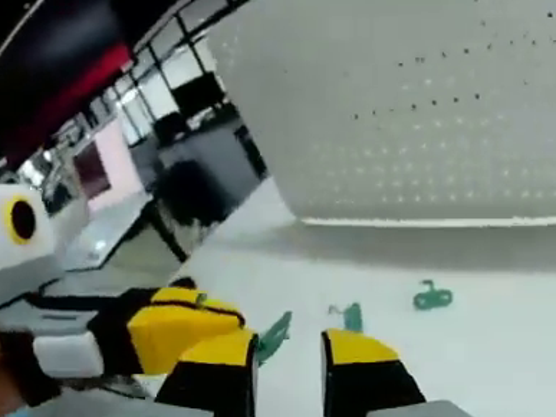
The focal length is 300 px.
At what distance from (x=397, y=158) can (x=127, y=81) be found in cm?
606.8

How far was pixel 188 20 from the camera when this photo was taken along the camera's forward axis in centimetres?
383.9

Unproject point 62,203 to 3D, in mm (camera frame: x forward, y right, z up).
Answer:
(3731, -3223, 22)

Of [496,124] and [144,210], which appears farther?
[144,210]

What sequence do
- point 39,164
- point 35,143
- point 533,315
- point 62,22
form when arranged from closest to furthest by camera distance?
point 533,315 → point 62,22 → point 35,143 → point 39,164

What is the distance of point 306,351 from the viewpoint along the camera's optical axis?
1.074ft

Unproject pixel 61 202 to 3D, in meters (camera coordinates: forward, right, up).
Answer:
(3.719, -3.245, 0.042)

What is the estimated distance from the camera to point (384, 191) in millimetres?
413

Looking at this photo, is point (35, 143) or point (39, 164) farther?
point (39, 164)

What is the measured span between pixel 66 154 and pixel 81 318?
4.857m

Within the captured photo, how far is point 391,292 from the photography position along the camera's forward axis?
0.341m

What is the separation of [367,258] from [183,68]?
16.372 feet

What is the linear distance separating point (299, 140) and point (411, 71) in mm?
201

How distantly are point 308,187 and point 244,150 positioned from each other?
1927 millimetres

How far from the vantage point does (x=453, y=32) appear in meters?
0.230

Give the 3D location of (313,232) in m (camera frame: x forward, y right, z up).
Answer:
(0.523, 0.062, -0.041)

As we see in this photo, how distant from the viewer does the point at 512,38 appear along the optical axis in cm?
19.4

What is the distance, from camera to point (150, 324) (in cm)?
11.2

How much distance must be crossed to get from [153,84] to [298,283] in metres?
5.442

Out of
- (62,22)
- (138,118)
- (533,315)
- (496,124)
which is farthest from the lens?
(138,118)

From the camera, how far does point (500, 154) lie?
278 mm

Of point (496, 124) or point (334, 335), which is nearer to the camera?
point (334, 335)

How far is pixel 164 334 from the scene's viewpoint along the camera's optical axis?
0.374ft
